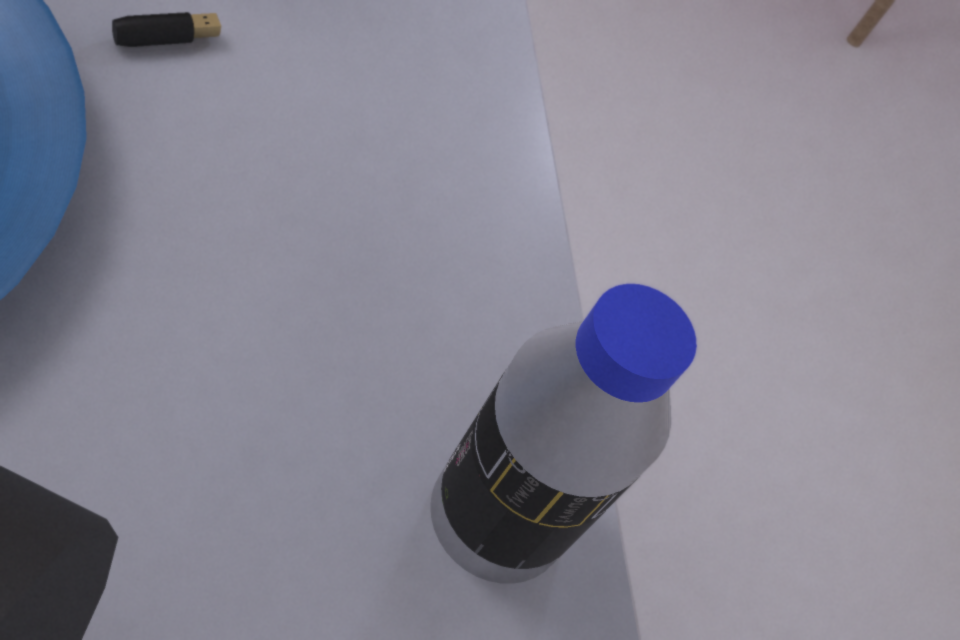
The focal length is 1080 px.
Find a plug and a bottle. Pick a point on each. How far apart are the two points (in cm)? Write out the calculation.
Plug: at (164, 28), depth: about 45.2 cm
Bottle: at (563, 435), depth: about 30.0 cm
Gap in the image plane: about 21.9 cm
Depth gap = 45.2 - 30.0 = 15.2 cm
Total distance = sqrt(gap in the image plane^2 + depth gap^2) = sqrt(21.9^2 + 15.2^2) = 26.7 cm
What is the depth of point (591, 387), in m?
0.293
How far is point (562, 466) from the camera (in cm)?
30.3
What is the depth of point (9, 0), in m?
0.422
